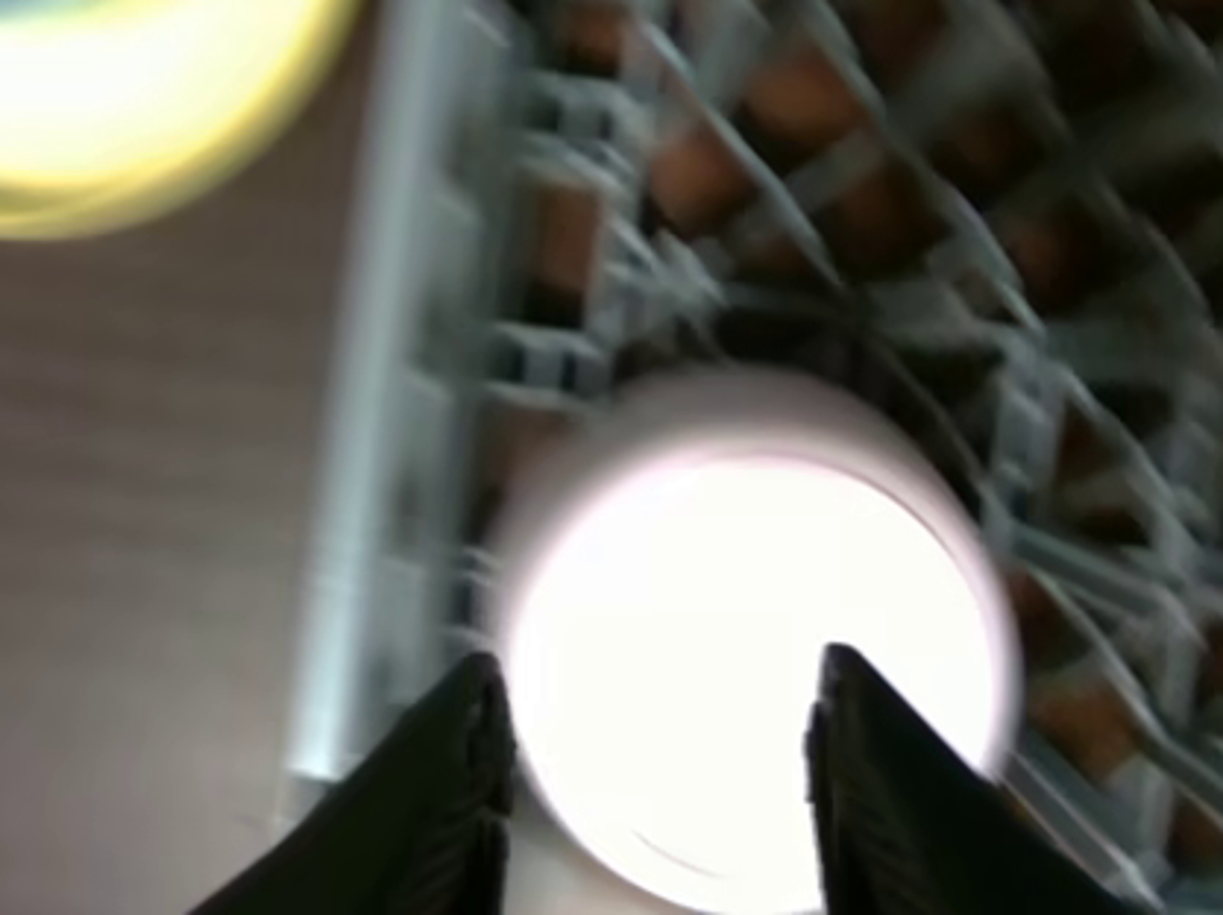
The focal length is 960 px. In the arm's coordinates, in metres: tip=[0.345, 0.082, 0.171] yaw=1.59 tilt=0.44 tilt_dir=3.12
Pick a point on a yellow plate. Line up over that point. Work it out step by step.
Yellow plate: pixel (21, 127)
Spot straight below the gripper: (635, 570)
Gap right in the picture ~ -0.172 m
Gap up in the picture ~ 0.106 m
Picture right, in the arm's axes = (cos(yaw), sin(yaw)) = (cos(1.59), sin(1.59)) = (-0.019, 1.000)
Picture up, in the arm's axes = (-sin(yaw), cos(yaw)) = (-1.000, -0.019)
Move = gap right * picture right + gap up * picture up = -0.172 * (-0.019, 1.000) + 0.106 * (-1.000, -0.019) = (-0.103, -0.174) m
Goal = tip + move = (0.345, 0.082) + (-0.103, -0.174) = (0.242, -0.092) m
Length of the move = sqrt((-0.103)**2 + (-0.174)**2) = 0.202 m
Lined up before moving (within 0.02 m)? 0.202 >= 0.02, so no
